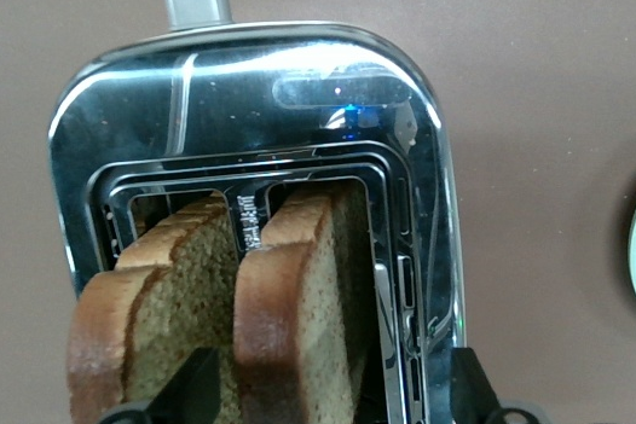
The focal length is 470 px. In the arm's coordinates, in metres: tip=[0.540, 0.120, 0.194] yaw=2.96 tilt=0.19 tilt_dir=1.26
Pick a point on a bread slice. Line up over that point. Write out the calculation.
Bread slice: at (144, 314)
Spot straight below the gripper: (334, 363)
Offset right in the image ≈ -0.060 m
Offset up in the image ≈ 0.026 m
Image right, in the arm's axes = (cos(yaw), sin(yaw)) = (cos(2.96), sin(2.96)) = (-0.984, 0.181)
Image up, in the arm's axes = (-sin(yaw), cos(yaw)) = (-0.181, -0.984)
Move = offset right × image right + offset up × image up = -0.060 × (-0.984, 0.181) + 0.026 × (-0.181, -0.984) = (0.054, -0.036) m
Target = tip + move = (0.540, 0.120) + (0.054, -0.036) = (0.594, 0.084) m
Distance to move = √(0.054² + (-0.036)²) = 0.065 m
Lined up before moving (within 0.02 m)? 0.065 ≥ 0.02, so no
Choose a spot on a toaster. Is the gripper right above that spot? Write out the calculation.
Toaster: at (243, 111)
Spot straight below the gripper: (334, 363)
Offset right in the image ≈ -0.030 m
Offset up in the image ≈ 0.086 m
Image right, in the arm's axes = (cos(yaw), sin(yaw)) = (cos(2.96), sin(2.96)) = (-0.984, 0.181)
Image up, in the arm's axes = (-sin(yaw), cos(yaw)) = (-0.181, -0.984)
Move = offset right × image right + offset up × image up = -0.030 × (-0.984, 0.181) + 0.086 × (-0.181, -0.984) = (0.014, -0.090) m
Target = tip + move = (0.540, 0.120) + (0.014, -0.090) = (0.554, 0.030) m
Distance to move = √(0.014² + (-0.090)²) = 0.091 m
Lined up (within 0.02 m)? 0.091 ≥ 0.02, so no
